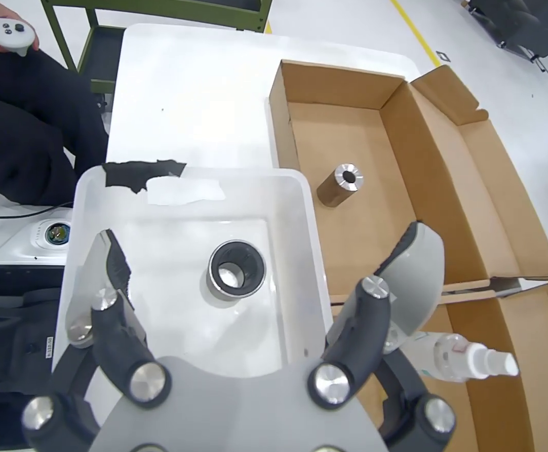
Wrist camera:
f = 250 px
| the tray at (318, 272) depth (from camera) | 21.0 centimeters |
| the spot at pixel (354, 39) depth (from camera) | 163.5 centimeters |
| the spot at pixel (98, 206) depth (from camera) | 19.5 centimeters |
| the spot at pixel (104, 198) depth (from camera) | 20.7 centimeters |
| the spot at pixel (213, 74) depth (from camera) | 37.7 centimeters |
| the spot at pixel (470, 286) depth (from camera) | 27.5 centimeters |
